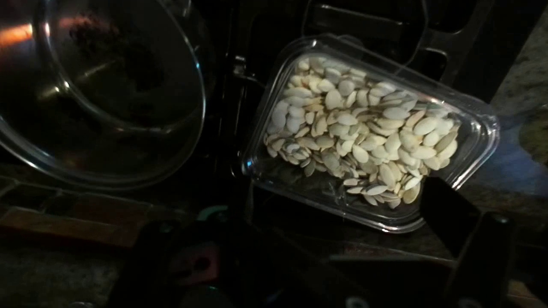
How much is the distance from the spot at 31,148 to the pot at 154,119 in millimetres?
Roughly 107 mm.
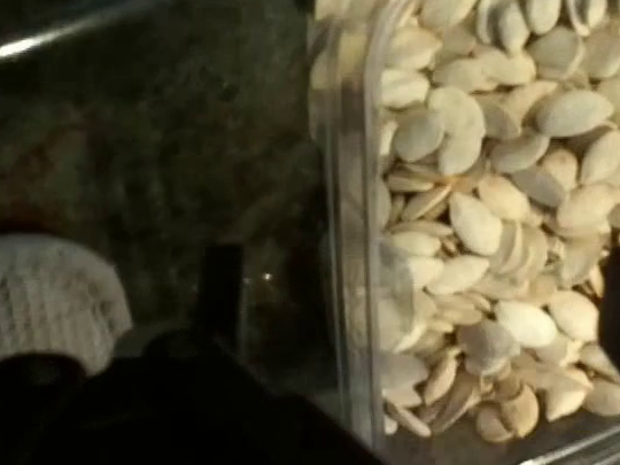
How much is the distance from the spot at 286,180 to the spot at 146,109 in millimetres?
Roughly 51 mm.
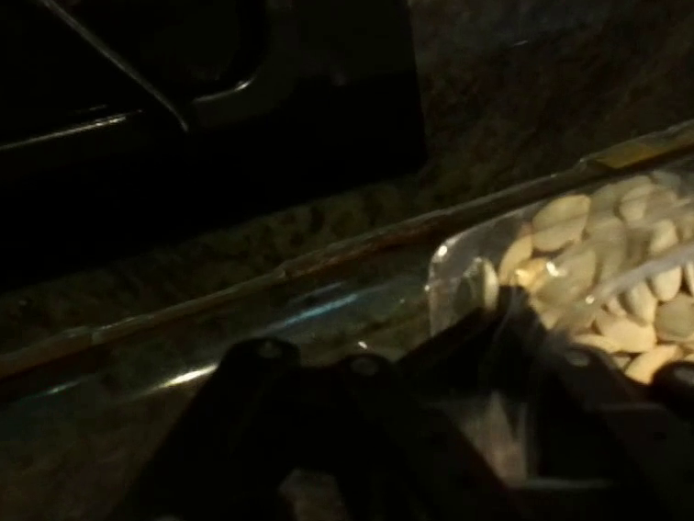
How much is the distance from the spot at 539,60 to the spot at 380,303 in millimetres?
Roughly 247 mm.
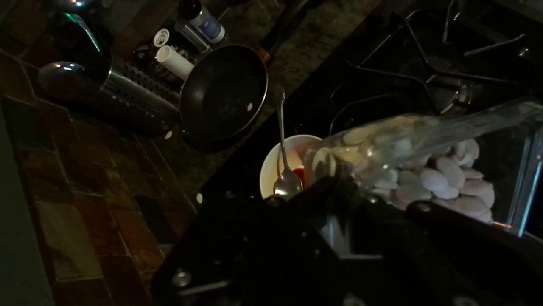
How much is the distance from the frying pan at 216,91 to the spot at 117,167 in millimetres?
Roughly 248 mm.
